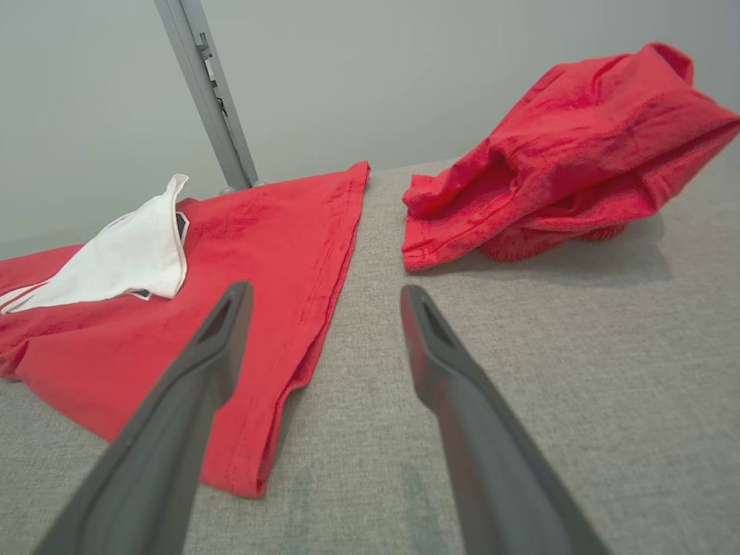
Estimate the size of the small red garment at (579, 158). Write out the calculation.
Real size ≈ 16.7 cm
Edges: (449, 260), (692, 71)
Size in pixels = √((692 − 449)² + (260 − 71)²) = 308 px
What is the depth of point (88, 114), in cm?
66.4
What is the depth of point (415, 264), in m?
0.239
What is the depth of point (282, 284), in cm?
26.1
